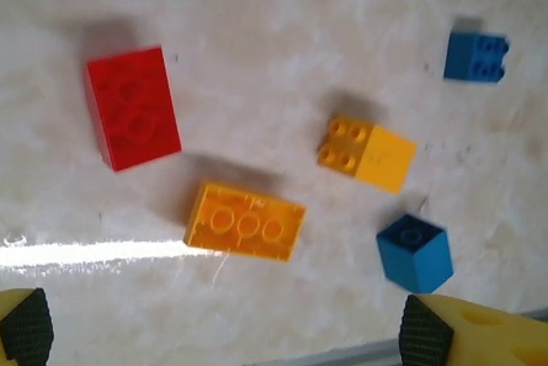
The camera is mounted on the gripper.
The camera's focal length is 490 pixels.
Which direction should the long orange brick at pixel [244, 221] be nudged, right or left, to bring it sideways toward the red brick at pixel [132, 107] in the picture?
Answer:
Left.
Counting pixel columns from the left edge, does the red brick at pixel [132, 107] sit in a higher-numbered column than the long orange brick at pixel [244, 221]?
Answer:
No.
